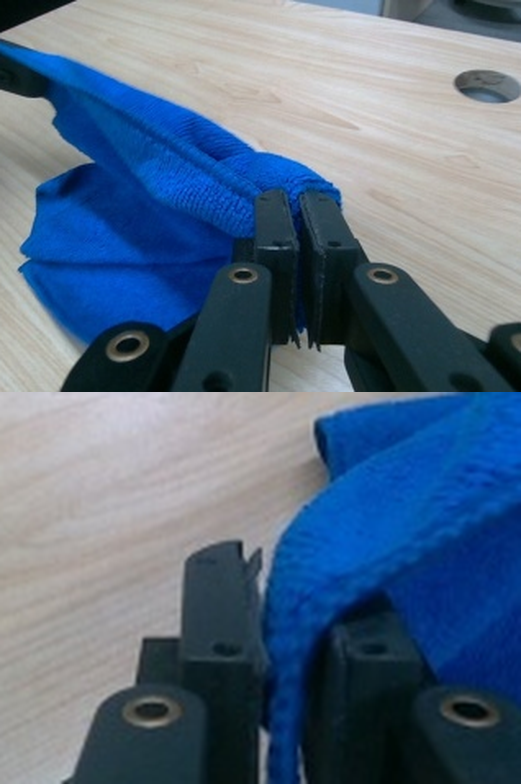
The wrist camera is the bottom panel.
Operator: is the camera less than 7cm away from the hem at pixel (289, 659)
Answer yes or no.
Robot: No.
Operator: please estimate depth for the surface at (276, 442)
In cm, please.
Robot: 22.0cm.
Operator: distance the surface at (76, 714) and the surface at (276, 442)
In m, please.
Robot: 0.107m.
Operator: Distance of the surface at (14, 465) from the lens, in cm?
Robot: 19.9cm.
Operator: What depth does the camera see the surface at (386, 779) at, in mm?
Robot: 75mm.
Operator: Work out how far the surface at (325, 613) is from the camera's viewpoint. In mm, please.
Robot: 88mm.
